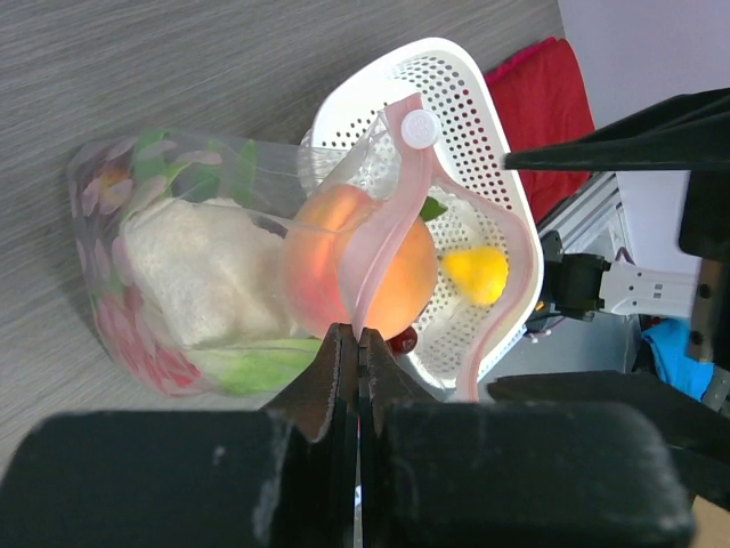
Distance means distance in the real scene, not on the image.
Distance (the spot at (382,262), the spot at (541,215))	60.0 cm
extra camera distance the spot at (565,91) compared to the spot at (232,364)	42.7 cm
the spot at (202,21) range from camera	40.2 cm
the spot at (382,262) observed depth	15.8 cm
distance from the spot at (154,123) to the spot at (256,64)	11.6 cm
